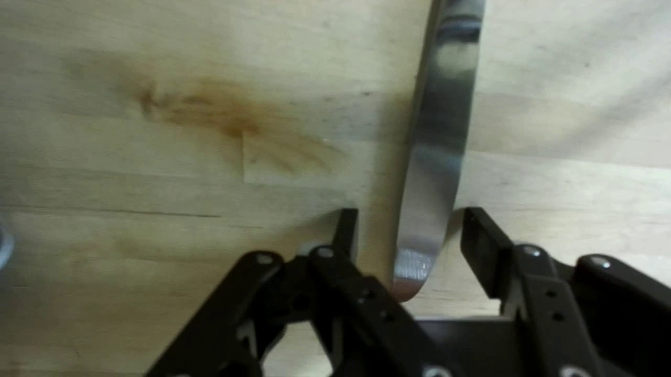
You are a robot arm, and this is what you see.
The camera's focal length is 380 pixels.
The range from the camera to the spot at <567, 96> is 139 mm.
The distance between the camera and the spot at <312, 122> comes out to 142 mm.
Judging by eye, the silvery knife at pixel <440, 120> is 141 mm from the camera.
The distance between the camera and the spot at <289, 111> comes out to 139 mm.
